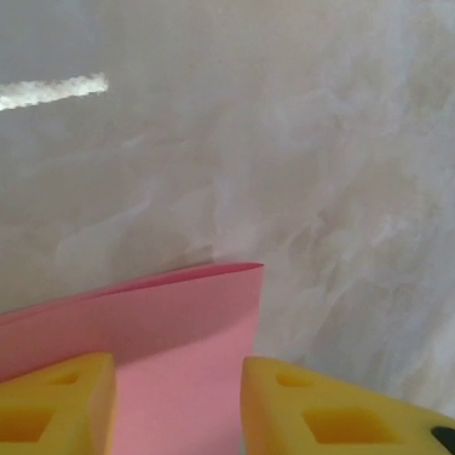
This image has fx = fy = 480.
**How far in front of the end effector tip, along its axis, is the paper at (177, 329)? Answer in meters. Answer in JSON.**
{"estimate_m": 0.011}

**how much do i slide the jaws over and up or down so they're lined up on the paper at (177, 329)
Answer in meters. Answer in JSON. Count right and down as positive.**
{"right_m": 0.000, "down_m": -0.003}

